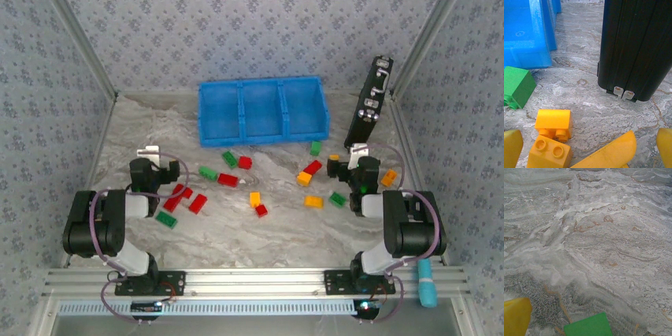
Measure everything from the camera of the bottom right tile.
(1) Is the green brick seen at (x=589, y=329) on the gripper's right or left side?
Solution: Pretty sure it's left.
